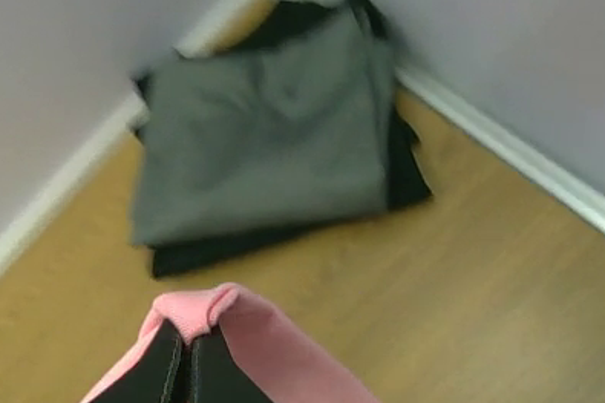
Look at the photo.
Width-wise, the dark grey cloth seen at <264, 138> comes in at 0.233 m.
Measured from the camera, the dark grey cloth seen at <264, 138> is 0.528 m away.
